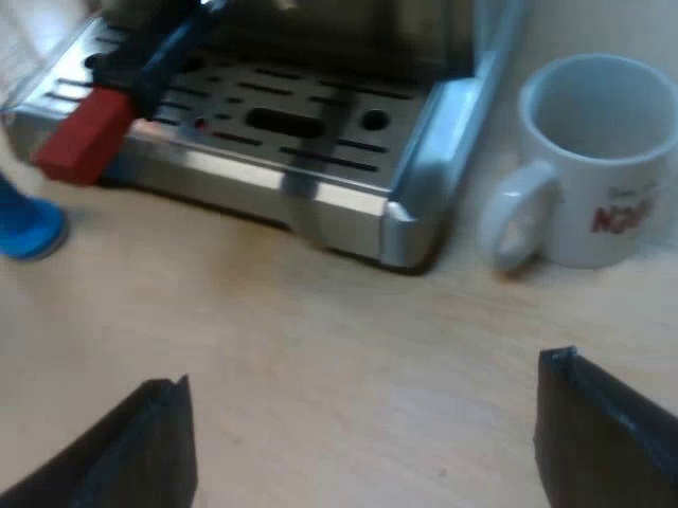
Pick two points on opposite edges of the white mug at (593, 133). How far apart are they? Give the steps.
Real size: about 12.0 cm
Endpoints: (554, 261), (618, 56)
Size in the image = sqrt((618 - 554)^2 + (261 - 56)^2) = 215 px
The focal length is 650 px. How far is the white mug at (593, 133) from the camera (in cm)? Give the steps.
Distance from the camera = focal length * real size / size in the image = 650 * 12.0 / 215 = 36.3 cm
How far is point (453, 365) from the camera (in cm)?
37.3
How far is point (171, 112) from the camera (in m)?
0.439
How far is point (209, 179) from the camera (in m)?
0.416
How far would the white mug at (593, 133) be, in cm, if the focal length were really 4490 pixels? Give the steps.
Distance from the camera = focal length * real size / size in the image = 4490 * 12.0 / 215 = 250.6 cm
